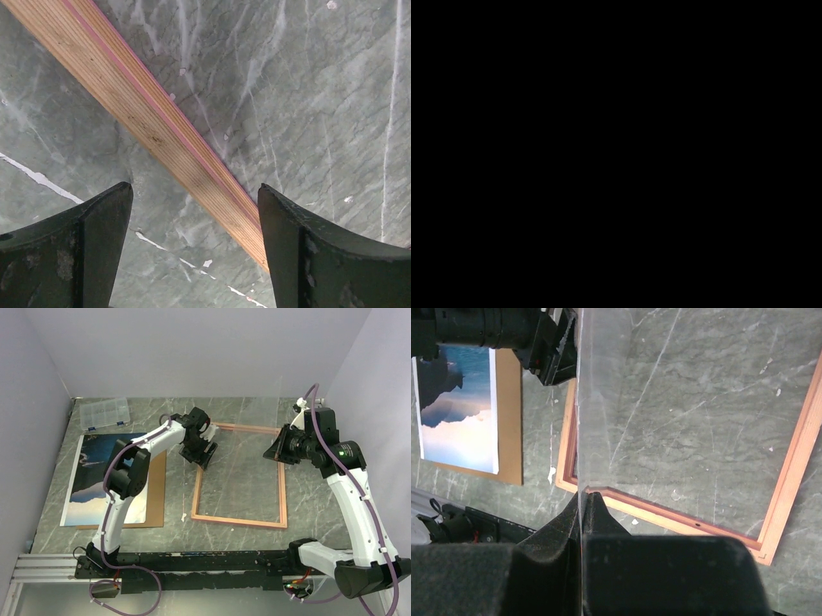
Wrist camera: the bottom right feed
* **closer to camera (point (769, 339) vs point (435, 340)):** point (435, 340)
* **point (820, 482) depth value:** 33.5 cm
* **point (639, 425) compared to point (511, 513), nearer:** point (639, 425)
* **estimated depth of point (435, 362):** 61.0 cm
* **estimated 3D distance, point (435, 362) to point (511, 513):** 39.3 cm
* **estimated 3D distance, point (703, 464) to point (820, 482):** 13.1 cm
* **distance from point (639, 425) to point (435, 340):** 27.3 cm
* **camera-to-point (703, 464) distance:** 38.9 cm
